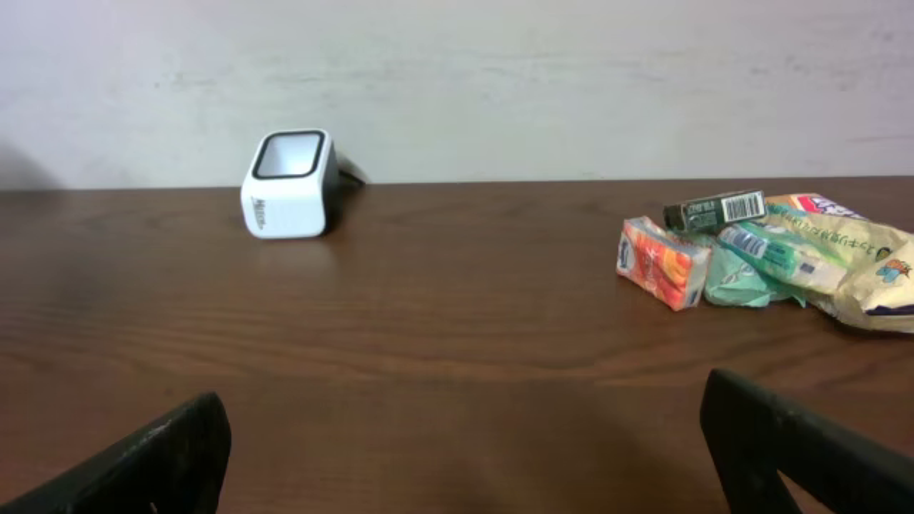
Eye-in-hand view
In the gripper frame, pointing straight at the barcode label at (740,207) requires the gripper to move down.
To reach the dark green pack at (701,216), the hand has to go right.
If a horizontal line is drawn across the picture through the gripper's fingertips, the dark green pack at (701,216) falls above it.
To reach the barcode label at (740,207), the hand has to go right.
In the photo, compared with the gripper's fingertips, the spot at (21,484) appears lower.
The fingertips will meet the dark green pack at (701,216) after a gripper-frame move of 0.203 m right, 0.057 m down and 0.287 m forward.
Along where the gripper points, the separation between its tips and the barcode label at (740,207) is 0.283 m.
